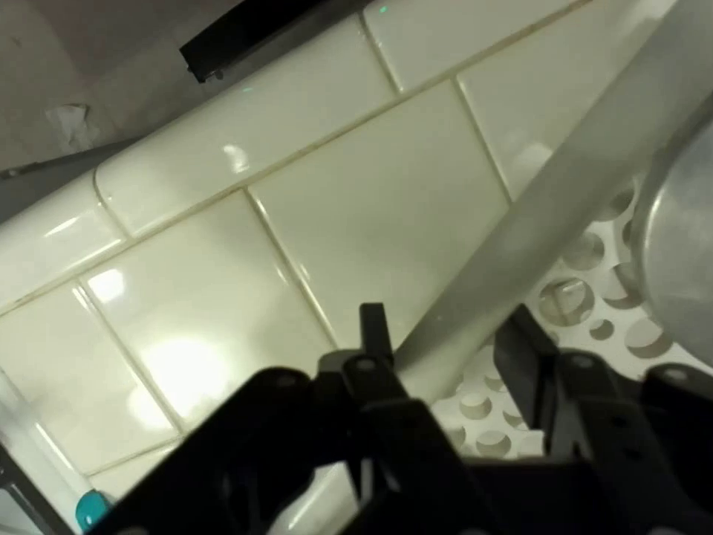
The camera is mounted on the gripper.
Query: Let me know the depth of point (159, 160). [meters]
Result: Its depth is about 0.272 m.
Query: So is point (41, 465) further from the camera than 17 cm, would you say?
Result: yep
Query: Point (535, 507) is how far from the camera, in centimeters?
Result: Somewhere near 8.6 cm.
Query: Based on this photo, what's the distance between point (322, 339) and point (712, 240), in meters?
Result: About 0.182 m, straight-line.
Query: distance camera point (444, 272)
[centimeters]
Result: 27.4 cm, roughly.
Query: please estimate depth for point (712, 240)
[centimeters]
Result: Approximately 21.3 cm.
